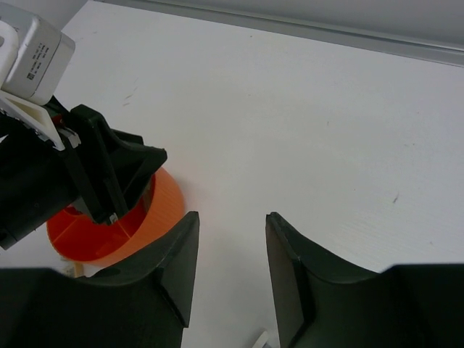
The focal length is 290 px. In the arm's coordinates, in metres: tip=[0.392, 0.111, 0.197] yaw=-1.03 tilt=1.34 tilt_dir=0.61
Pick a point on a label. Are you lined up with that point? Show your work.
Label: at (38, 52)
Where the gripper would land if lowered straight down: (284, 276)
Gap right in the image ≈ -0.091 m
Gap up in the image ≈ 0.082 m
Image right, in the arm's axes = (cos(yaw), sin(yaw)) = (cos(-1.03), sin(-1.03)) = (0.515, -0.857)
Image up, in the arm's axes = (-sin(yaw), cos(yaw)) = (0.857, 0.515)
Move = gap right * image right + gap up * image up = -0.091 * (0.515, -0.857) + 0.082 * (0.857, 0.515) = (0.023, 0.120) m
Goal = tip + move = (0.392, 0.111) + (0.023, 0.120) = (0.415, 0.231) m
Distance to move = sqrt(0.023^2 + 0.120^2) = 0.122 m
Lined up (within 0.02 m)? 0.122 >= 0.02, so no
